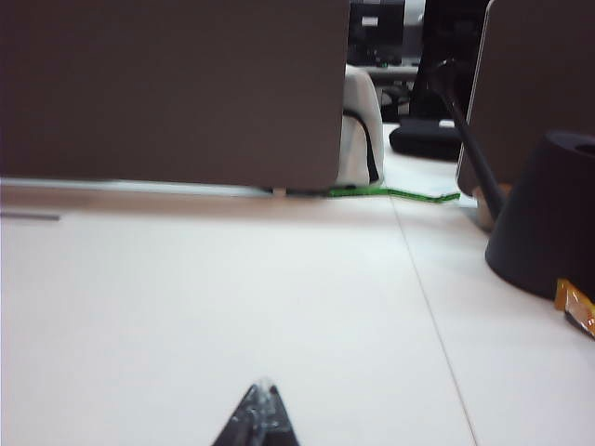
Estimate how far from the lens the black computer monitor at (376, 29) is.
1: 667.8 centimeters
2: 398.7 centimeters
2
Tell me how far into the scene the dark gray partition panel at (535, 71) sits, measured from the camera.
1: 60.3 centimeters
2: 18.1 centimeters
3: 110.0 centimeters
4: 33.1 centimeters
1
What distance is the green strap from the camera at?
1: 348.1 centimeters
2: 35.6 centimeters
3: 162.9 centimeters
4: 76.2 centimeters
4
